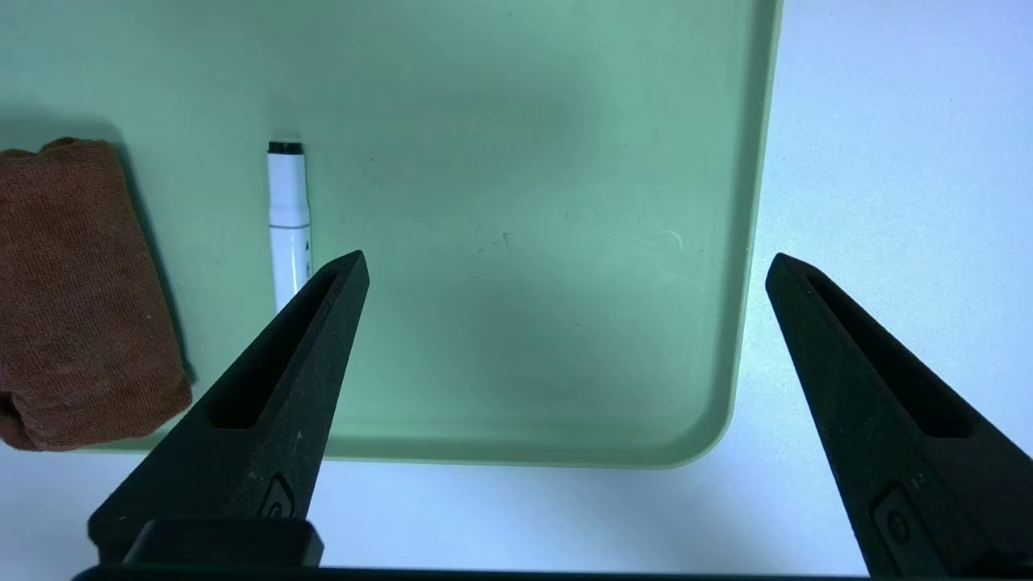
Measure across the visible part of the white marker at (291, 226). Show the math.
Real size ≈ 1.7 cm
Edge pixels: (270, 227), (309, 226)
Apparent size = sqrt((309 - 270)^2 + (227 - 226)^2) = 39 px
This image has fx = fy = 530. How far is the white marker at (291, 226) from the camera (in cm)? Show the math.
Depth = focal length * real size / apparent size = 530 * 1.7 / 39 = 23.1 cm
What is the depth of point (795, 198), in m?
0.23
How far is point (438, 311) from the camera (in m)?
0.26
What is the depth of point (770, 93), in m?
0.22
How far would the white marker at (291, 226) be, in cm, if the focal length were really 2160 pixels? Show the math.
Depth = focal length * real size / apparent size = 2160 * 1.7 / 39 = 94.2 cm
